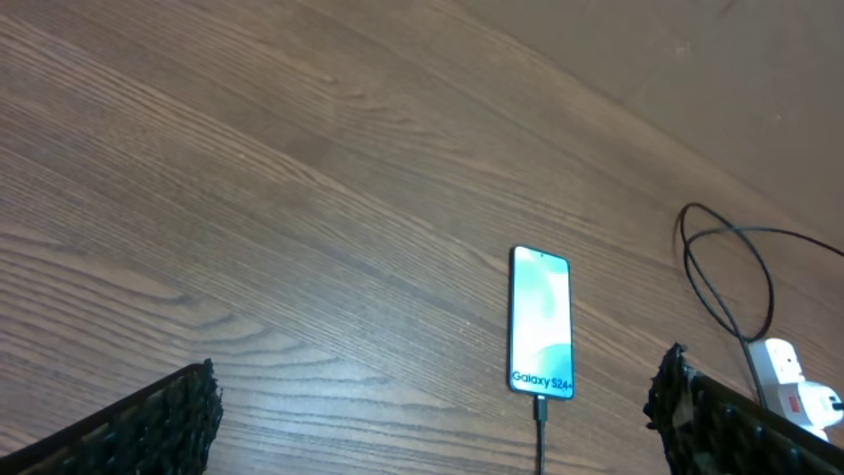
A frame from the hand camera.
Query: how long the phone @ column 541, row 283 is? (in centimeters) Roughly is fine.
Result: close to 15 cm
